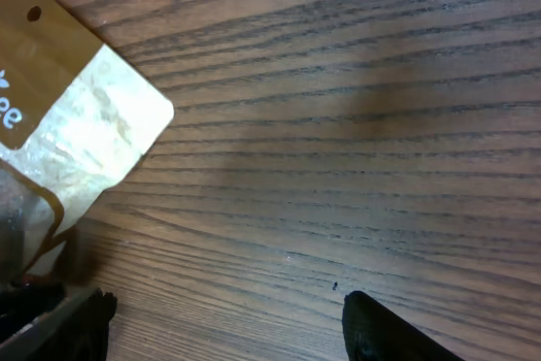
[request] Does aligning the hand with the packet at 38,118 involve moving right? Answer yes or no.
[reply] no
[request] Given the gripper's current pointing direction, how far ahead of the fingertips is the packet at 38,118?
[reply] 0.09 m
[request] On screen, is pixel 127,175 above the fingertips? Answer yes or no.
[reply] yes
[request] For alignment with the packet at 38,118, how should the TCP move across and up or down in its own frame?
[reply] 0.10 m left and 0.03 m up
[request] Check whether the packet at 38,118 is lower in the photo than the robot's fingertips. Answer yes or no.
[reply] no
